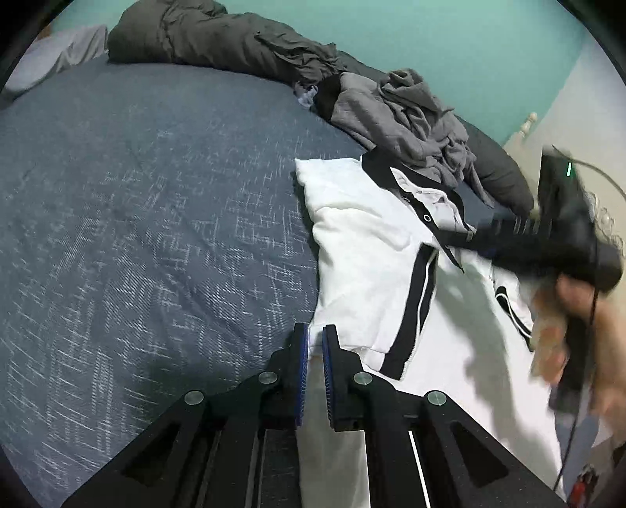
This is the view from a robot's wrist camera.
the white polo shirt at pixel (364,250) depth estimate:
0.18 m
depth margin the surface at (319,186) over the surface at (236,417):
0.15 m
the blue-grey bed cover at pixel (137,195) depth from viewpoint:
0.14 m
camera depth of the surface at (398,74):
0.36 m
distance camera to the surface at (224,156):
0.20 m
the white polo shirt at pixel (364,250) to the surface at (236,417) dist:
0.15 m
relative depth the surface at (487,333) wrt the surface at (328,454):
0.12 m
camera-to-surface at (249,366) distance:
0.11 m
